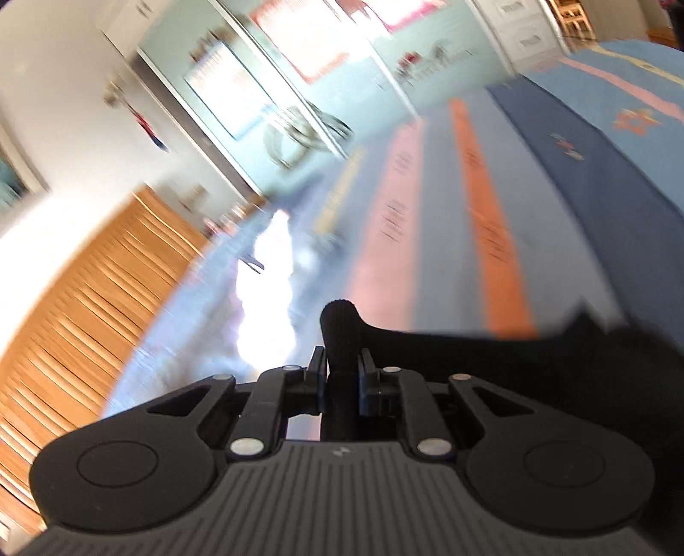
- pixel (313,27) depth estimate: 1.50 metres
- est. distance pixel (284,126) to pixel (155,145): 0.90 metres
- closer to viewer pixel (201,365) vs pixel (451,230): Pixel (451,230)
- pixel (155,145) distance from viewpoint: 1.71 metres
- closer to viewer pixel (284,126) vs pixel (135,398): Pixel (135,398)
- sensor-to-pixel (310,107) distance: 1.89 metres
